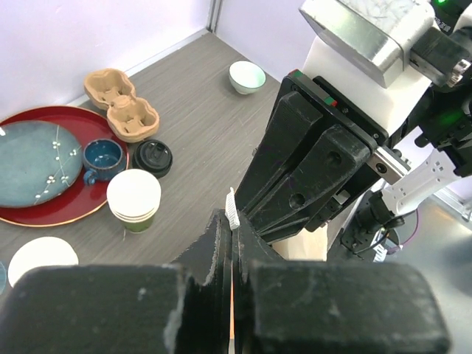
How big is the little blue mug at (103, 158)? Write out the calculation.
True size ~ 9.1 cm
Edge pixels: (103, 138), (105, 180)
Size in pixels = sqrt((105 - 103)**2 + (180 - 138)**2) = 42 px
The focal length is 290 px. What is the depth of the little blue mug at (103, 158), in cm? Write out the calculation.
Distance from the camera = focal length * true size / size in pixels = 290 * 9.1 / 42 = 62.8 cm
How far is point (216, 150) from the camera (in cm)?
75.9
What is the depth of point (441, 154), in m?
0.477
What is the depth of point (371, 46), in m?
0.102
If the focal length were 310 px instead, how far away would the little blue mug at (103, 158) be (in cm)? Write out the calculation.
Distance from the camera = focal length * true size / size in pixels = 310 * 9.1 / 42 = 67.2 cm
